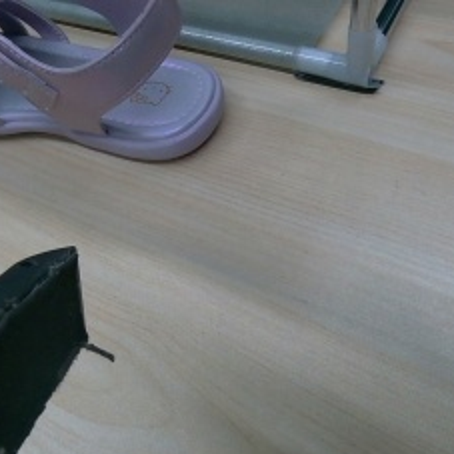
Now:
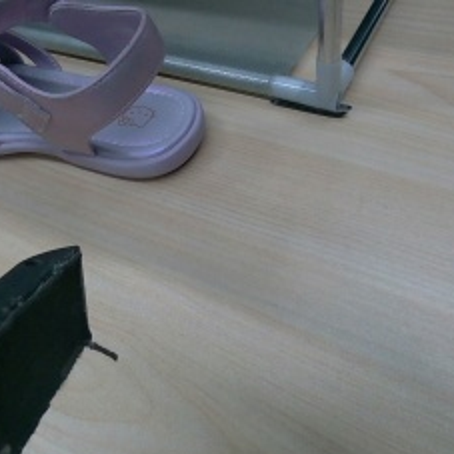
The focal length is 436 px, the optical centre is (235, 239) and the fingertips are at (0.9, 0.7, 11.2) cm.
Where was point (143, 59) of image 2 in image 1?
[157, 30]
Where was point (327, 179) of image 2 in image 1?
[358, 162]
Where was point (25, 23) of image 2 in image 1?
out of view
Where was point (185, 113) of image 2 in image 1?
[203, 89]
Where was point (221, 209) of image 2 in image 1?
[243, 194]
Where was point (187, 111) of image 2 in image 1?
[205, 86]
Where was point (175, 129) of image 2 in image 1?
[192, 106]
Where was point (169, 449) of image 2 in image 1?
out of view
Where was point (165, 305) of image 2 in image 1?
[183, 299]
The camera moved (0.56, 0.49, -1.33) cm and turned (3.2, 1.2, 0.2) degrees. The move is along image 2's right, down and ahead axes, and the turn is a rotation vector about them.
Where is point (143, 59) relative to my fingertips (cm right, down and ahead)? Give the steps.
Same point in image 1: (157, 30)
Lens distortion: small
With the camera's turn undone = (157, 30) rotated by (-3.2, -1.2, -0.2) degrees = (149, 59)
Parallax in x = 149 - 143 = 6 px, too small to triangulate
Estimated depth ~ 16.5 cm
Right of the camera = (x - centre x) * depth / focal length = (143 - 235) * 16.5 / 436 = -3.5 cm
Down from the camera = (y - centre y) * depth / focal length = (59 - 239) * 16.5 / 436 = -6.8 cm
From the fingertips = (right, down, depth) - fingertips = (-3.5, -6.8, 16.5) - (0.9, 0.7, 11.2) = (-4.4, -7.5, 5.3) cm
If I closed now, would that point be between the fingertips? no
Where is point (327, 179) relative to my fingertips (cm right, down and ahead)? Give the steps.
Same point in image 1: (358, 162)
Lens distortion: small
With the camera's turn undone = (358, 162) rotated by (-3.2, -1.2, -0.2) degrees = (347, 187)
Parallax in x = 347 - 327 = 20 px
Pixels from centre = 347 - 235 = 112 px
Depth = (focal length * move right - pixels from centre * move ahead) / parallax = (436 * 0.56 - 112 * (-1.33)) / 20 = (244.16 - (-148.96)) / 20 = 393.12 / 20 = 19.7 cm
Right of the camera = (x - centre x) * depth / focal length = (327 - 235) * 19.7 / 436 = 4.2 cm
Down from the camera = (y - centre y) * depth / focal length = (179 - 239) * 19.7 / 436 = -2.7 cm
From the fingertips = (right, down, depth) - fingertips = (4.2, -2.7, 19.7) - (0.9, 0.7, 11.2) = (3.3, -3.4, 8.5) cm
If I closed now, would that point be between the fingertips? no
